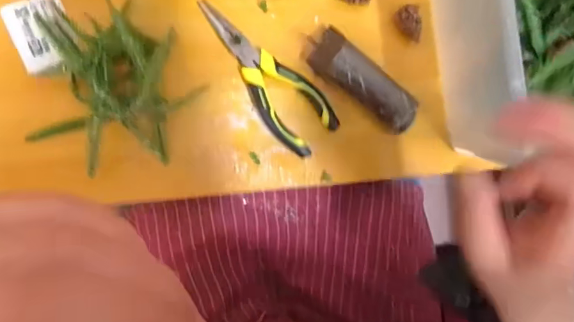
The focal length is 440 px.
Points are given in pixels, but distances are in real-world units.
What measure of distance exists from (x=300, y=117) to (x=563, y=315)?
0.841 ft

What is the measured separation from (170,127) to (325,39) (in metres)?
0.156

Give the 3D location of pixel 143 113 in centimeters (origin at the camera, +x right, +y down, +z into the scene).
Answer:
(-12.1, -4.0, 37.2)

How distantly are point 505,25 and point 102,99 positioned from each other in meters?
0.305

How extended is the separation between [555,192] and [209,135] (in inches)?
11.04

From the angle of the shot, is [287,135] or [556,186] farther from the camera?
[287,135]

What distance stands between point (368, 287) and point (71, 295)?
426mm

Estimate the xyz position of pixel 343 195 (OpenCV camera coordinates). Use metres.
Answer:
(0.059, 0.037, 0.456)

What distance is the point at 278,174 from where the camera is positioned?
1.328ft

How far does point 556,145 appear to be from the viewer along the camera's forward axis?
19.1 cm

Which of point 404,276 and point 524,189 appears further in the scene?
point 404,276

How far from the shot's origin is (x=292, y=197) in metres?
0.458

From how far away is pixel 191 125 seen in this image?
0.390 m

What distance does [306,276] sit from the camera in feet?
1.553

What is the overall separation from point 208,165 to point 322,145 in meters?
0.110

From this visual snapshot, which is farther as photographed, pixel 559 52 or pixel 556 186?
pixel 559 52

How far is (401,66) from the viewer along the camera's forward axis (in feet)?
1.502

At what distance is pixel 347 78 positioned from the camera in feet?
1.273

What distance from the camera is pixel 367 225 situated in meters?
0.459

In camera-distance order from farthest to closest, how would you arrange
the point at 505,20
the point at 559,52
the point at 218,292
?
the point at 218,292 > the point at 559,52 > the point at 505,20

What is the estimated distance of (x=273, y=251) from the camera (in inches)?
18.28

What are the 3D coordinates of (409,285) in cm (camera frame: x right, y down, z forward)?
(13.0, 13.2, 45.6)

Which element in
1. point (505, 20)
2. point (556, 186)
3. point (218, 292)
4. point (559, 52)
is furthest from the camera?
point (218, 292)
